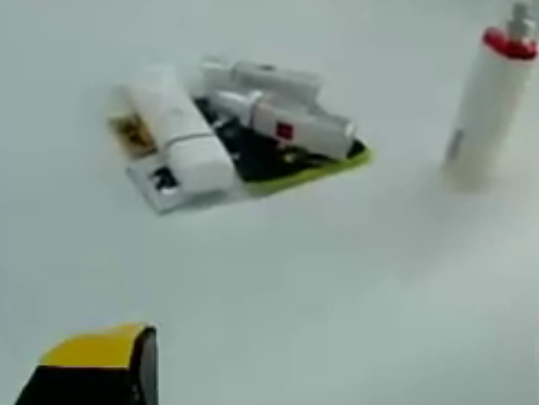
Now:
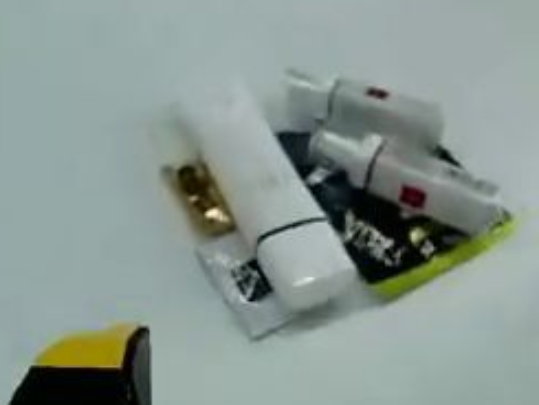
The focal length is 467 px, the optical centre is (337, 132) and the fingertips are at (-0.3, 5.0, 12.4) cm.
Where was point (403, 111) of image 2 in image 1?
[288, 78]
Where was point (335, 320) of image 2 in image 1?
[224, 204]
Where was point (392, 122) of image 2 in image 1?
[278, 86]
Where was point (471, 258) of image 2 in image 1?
[334, 173]
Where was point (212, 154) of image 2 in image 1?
[142, 107]
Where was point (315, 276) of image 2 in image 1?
[205, 167]
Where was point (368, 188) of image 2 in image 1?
[253, 127]
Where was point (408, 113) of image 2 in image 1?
[292, 80]
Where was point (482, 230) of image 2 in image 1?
[341, 155]
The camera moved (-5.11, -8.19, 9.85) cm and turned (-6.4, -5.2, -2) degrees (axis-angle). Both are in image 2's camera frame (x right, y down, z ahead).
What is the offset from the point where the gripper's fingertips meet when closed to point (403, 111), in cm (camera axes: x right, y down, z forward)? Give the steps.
Match in image 1: (288, 78)
Lens distortion: small
With the camera's turn undone = (288, 78) rotated by (6.4, 5.2, 2) degrees = (333, 24)
Disparity in y = 24 - 111 = -87 px
Pixels from centre = 24 - 132 = -108 px
Depth = (focal length * move down - pixels from centre * move ahead) / disparity = (467 * (-8.19) - (-108) * 9.85) / (-87) = (-3824.73 - (-1063.8)) / (-87) = -2760.93 / (-87) = 31.7 cm
Right of the camera = (x - centre x) * depth / focal length = (403 - 337) * 31.7 / 467 = 4.5 cm
Down from the camera = (y - centre y) * depth / focal length = (111 - 132) * 31.7 / 467 = -1.4 cm
Offset = (right, down, depth) - fingertips = (4.5, -1.4, 31.7) - (-0.3, 5.0, 12.4) = (4.8, -6.4, 19.3) cm
Would closing now pinch that exact spot? no
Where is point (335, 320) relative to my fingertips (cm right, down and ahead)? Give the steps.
Match in image 1: (224, 204)
Lens distortion: large, but it has little effect on this depth
With the camera's turn undone = (224, 204) rotated by (6.4, 5.2, 2) degrees = (268, 147)
Disparity in y = 147 - 320 = -173 px
Pixels from centre = 147 - 132 = 15 px
Depth = (focal length * move down - pixels from centre * move ahead) / disparity = (467 * (-8.19) - 15 * 9.85) / (-173) = (-3824.73 - 147.75) / (-173) = -3972.48 / (-173) = 23.0 cm
Right of the camera: about -0.1 cm
Down from the camera: about 9.8 cm
Offset = (right, down, depth) - fingertips = (-0.1, 9.8, 23.0) - (-0.3, 5.0, 12.4) = (0.2, 4.8, 10.6) cm
Would closing now pinch that exact spot? no
